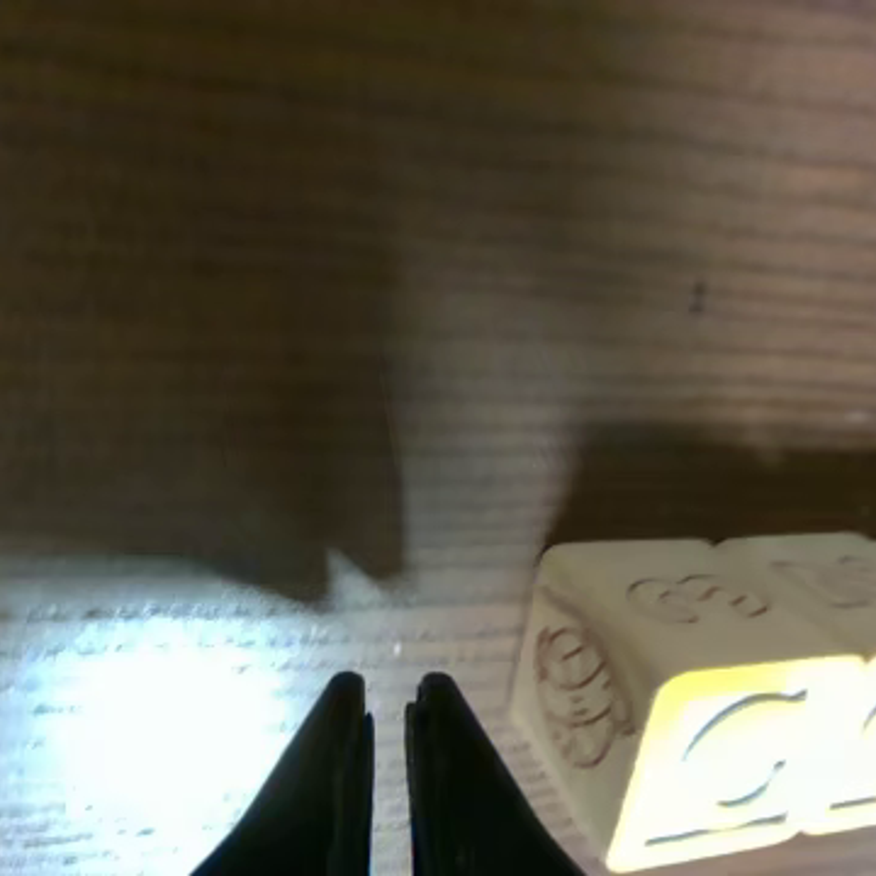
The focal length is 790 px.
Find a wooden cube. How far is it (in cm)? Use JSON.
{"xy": [682, 684], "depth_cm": 9.0}
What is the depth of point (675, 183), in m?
0.097
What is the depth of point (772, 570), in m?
0.112
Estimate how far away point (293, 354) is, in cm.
9.2
